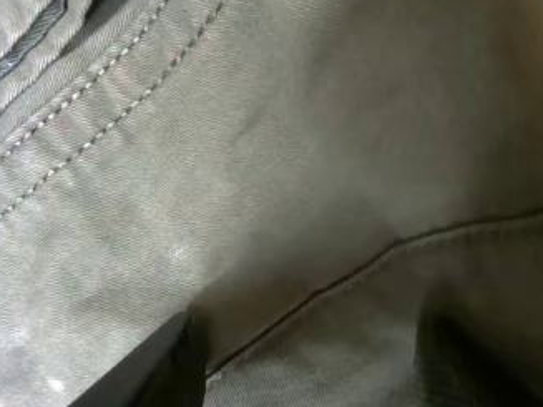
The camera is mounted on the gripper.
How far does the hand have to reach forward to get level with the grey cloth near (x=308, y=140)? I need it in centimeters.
~1.6 cm.
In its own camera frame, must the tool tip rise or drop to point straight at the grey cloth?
Up.
